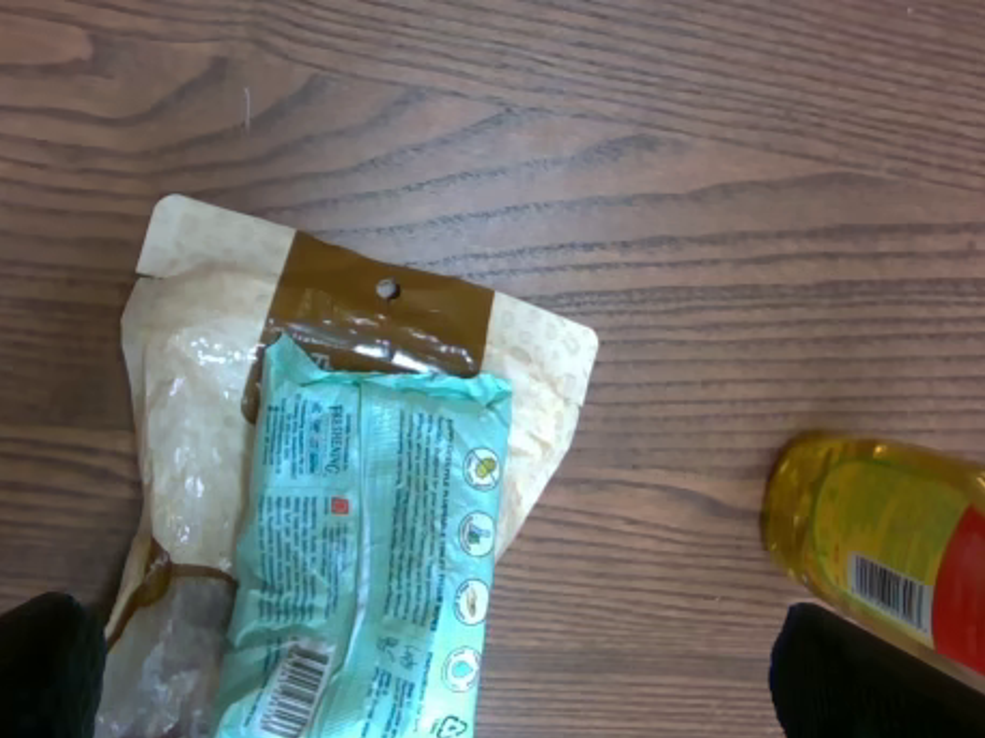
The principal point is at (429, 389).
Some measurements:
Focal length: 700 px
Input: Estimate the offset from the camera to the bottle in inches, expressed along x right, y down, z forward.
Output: (5.9, 1.8, 8.4)
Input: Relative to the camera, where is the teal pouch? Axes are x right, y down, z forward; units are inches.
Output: (-0.8, 3.1, 7.8)
